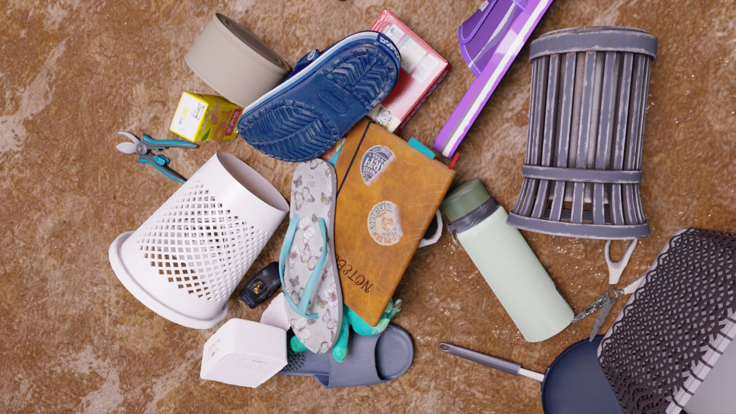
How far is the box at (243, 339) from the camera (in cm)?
79.3
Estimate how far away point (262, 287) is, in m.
0.802
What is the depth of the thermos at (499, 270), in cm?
72.4
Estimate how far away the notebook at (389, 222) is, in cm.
70.2
